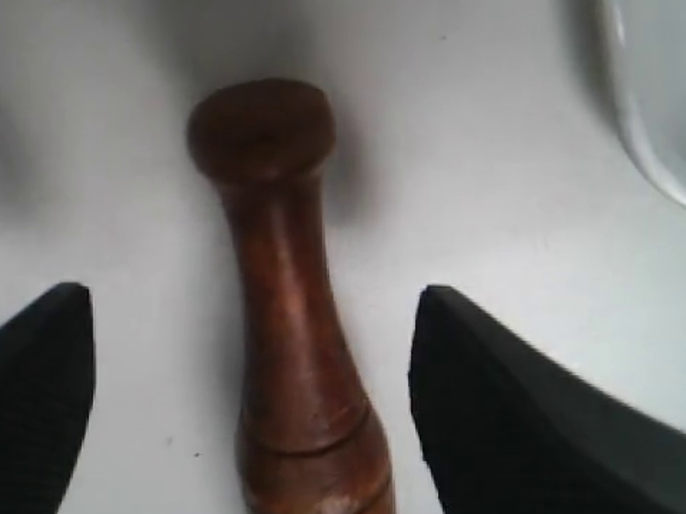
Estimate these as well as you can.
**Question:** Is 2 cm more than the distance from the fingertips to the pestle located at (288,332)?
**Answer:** Yes.

